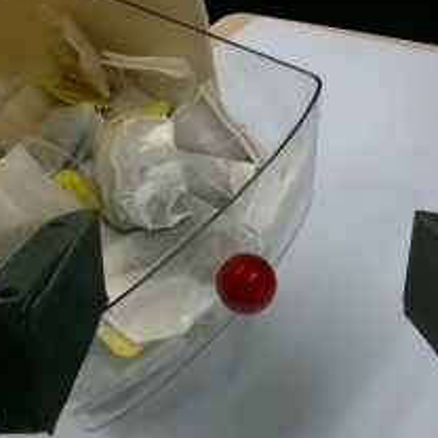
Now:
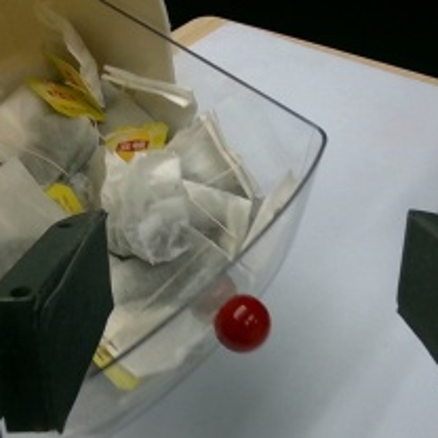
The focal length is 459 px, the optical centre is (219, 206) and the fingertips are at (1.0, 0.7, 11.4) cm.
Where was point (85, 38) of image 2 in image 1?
[87, 32]
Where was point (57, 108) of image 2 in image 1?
[61, 98]
